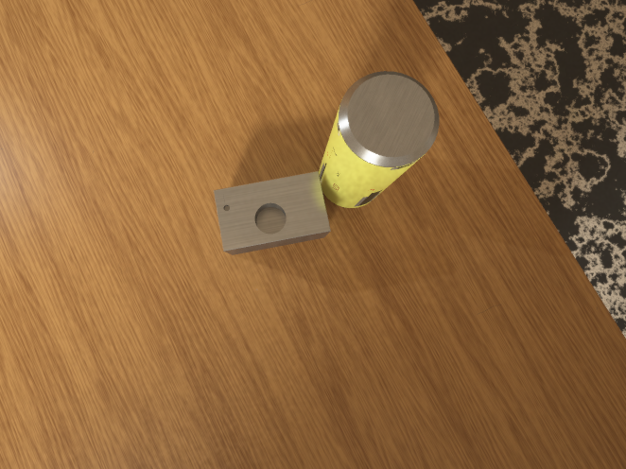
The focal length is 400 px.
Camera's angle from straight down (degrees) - 7 degrees
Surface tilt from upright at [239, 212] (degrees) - 90 degrees
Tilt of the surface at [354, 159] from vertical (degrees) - 1 degree
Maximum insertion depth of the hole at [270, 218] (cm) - 1.6 centimetres
